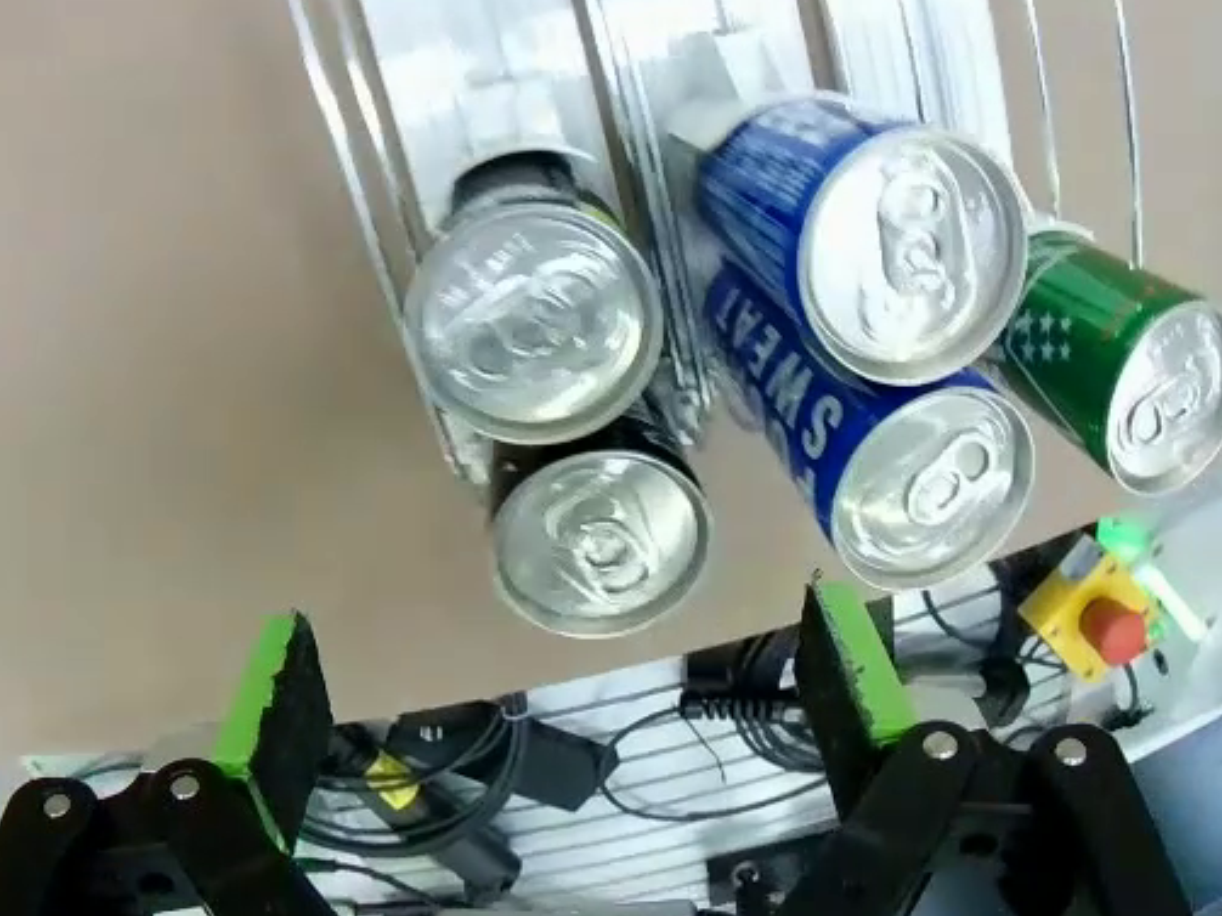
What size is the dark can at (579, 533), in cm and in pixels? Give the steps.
True span: about 5.0 cm
Edge pixels: (495, 560), (704, 494)
Span in the image = sqrt((704 - 495)^2 + (560 - 494)^2) = 219 px
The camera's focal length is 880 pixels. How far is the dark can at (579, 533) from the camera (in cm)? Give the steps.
Depth = focal length * true span / span in the image = 880 * 5.0 / 219 = 20.1 cm
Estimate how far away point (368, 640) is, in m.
0.363
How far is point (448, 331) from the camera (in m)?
0.182
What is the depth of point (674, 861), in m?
0.633
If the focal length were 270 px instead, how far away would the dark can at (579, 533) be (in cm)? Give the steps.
Depth = focal length * true span / span in the image = 270 * 5.0 / 219 = 6.2 cm
